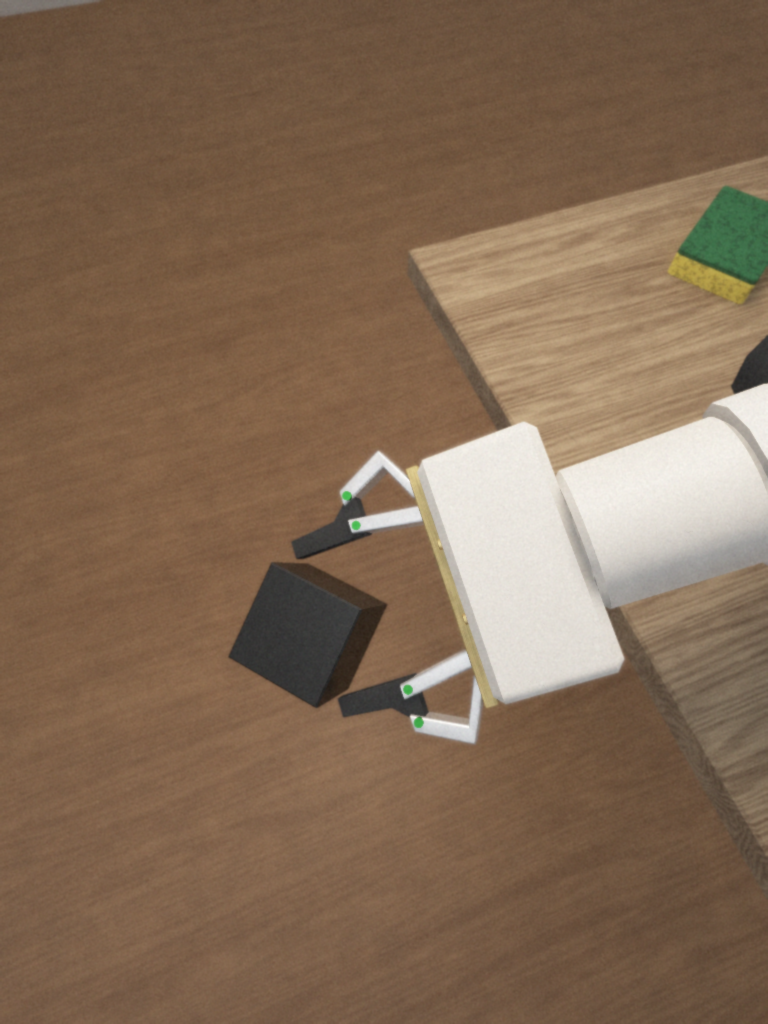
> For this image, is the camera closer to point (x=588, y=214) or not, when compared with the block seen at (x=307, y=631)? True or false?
false
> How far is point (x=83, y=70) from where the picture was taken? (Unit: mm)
approximately 2218 millimeters
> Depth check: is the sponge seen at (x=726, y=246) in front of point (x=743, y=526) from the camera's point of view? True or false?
false
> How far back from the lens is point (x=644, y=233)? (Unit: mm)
approximately 562 millimeters
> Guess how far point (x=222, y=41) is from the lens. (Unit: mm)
approximately 2314 millimeters
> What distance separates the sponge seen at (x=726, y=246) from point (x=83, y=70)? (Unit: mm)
approximately 2572 millimeters
